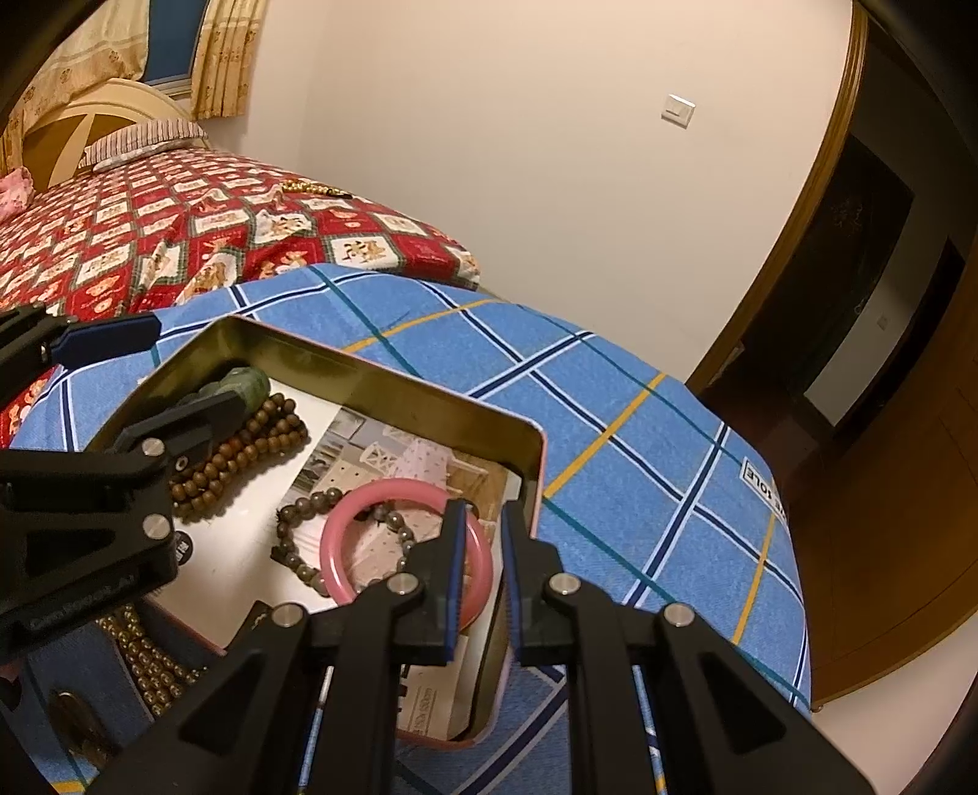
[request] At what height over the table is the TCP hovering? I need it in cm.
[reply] 4.8
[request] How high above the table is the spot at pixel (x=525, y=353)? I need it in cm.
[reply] 0.0
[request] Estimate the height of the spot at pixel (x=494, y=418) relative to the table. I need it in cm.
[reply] 3.1
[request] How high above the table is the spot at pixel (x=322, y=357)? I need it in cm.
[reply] 3.1
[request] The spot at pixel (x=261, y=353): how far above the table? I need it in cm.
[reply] 2.0
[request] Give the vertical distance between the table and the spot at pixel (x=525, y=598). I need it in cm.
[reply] 8.8
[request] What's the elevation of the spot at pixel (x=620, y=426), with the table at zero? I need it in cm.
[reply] 0.0
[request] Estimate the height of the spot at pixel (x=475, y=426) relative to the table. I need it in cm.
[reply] 2.1
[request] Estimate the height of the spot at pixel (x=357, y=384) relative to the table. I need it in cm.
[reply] 2.0
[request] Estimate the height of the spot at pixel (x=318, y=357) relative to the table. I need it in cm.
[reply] 3.0
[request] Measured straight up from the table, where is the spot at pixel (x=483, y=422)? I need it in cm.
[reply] 2.5
